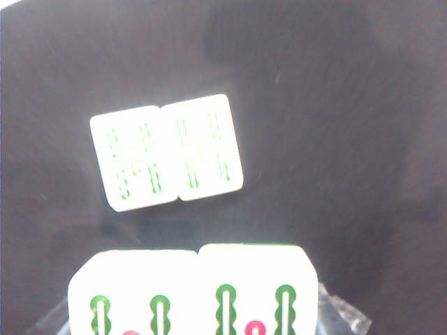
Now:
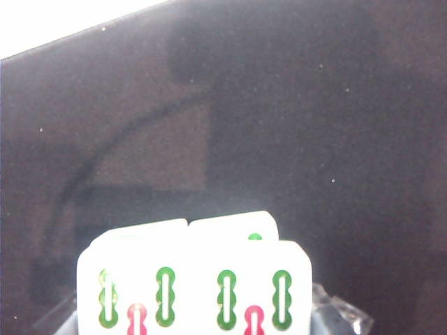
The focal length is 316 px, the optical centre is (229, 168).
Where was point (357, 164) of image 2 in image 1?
[296, 62]
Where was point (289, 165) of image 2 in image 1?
[244, 65]
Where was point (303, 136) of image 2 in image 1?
[253, 42]
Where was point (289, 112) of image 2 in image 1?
[241, 23]
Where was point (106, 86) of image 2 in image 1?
[100, 11]
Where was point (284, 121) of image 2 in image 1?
[238, 30]
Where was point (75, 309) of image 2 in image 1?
on the gripper
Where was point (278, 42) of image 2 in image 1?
out of view
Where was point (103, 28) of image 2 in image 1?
out of view
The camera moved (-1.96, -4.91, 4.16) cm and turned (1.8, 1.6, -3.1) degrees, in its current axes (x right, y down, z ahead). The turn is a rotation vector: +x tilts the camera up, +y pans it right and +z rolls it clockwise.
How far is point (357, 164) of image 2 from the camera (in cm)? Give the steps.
Same point in image 1: (296, 62)
Lens distortion: small
Corrected for the turn = (296, 62) rotated by (-1.8, -1.6, 3.1) degrees = (291, 77)
Parallax in y = 77 - 164 = -87 px
Pixels from centre = 77 - 168 = -91 px
Depth = (focal length × move down - pixels from centre × move ahead) / parallax = (316 × (-4.91) - (-91) × 4.16) / (-87) = (-1551.56 - (-378.56)) / (-87) = -1173 / (-87) = 13.5 cm
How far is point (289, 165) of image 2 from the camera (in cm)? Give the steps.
Same point in image 1: (244, 65)
Lens distortion: small
Corrected for the turn = (244, 65) rotated by (-1.8, -1.6, 3.1) degrees = (240, 77)
Parallax in y = 77 - 165 = -88 px
Pixels from centre = 77 - 168 = -91 px
Depth = (focal length × move down - pixels from centre × move ahead) / parallax = (316 × (-4.91) - (-91) × 4.16) / (-88) = (-1551.56 - (-378.56)) / (-88) = -1173 / (-88) = 13.3 cm
